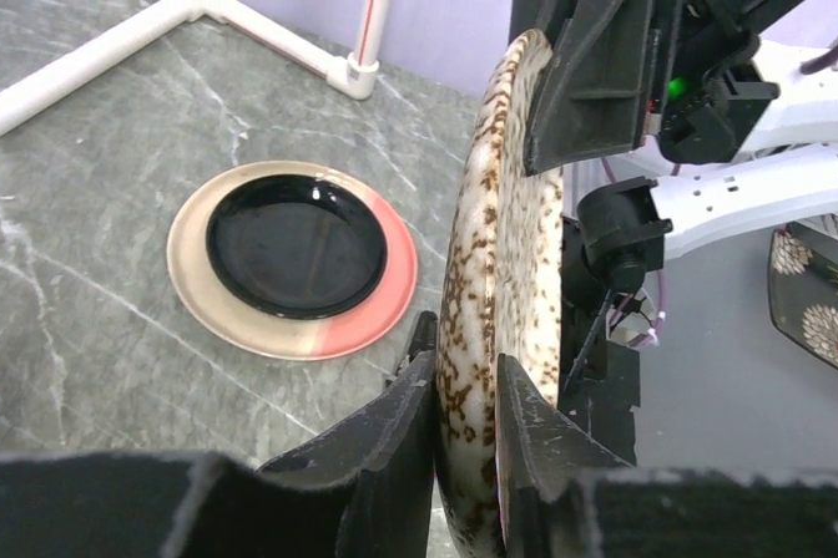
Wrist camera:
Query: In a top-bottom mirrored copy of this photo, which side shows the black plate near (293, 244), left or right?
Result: Left.
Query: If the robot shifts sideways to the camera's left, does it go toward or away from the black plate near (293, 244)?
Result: Toward.
